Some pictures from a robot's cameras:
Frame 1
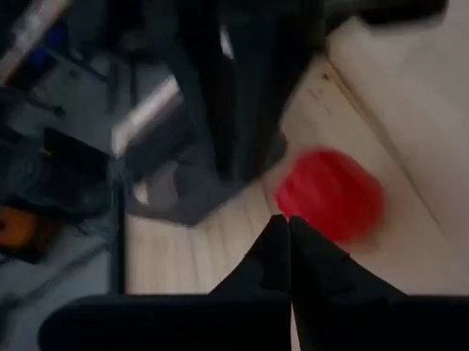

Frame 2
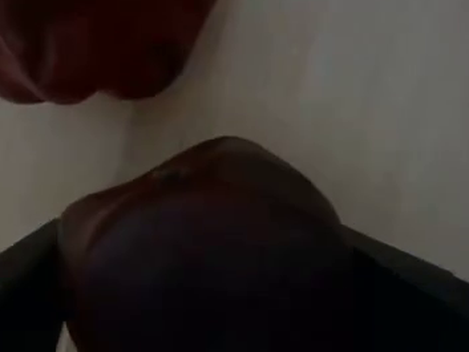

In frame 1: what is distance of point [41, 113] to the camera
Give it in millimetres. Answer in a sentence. I'd estimate 3619 millimetres.
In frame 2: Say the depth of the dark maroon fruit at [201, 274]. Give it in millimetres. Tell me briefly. 77 millimetres.
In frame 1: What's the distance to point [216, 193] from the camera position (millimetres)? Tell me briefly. About 371 millimetres from the camera.
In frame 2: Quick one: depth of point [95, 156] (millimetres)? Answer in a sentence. I'd say 128 millimetres.
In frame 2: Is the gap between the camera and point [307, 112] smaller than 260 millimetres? yes
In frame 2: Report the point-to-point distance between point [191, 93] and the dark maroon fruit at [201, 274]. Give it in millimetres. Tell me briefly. approx 68 millimetres
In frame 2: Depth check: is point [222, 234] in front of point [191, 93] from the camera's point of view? yes
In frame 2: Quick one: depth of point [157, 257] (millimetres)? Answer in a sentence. That's 75 millimetres.
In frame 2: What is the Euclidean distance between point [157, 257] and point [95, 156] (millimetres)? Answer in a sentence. My estimate is 64 millimetres.
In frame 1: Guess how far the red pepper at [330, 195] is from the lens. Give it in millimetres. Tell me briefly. Looks like 215 millimetres.
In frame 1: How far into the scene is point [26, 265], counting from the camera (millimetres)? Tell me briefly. Looks like 2735 millimetres.
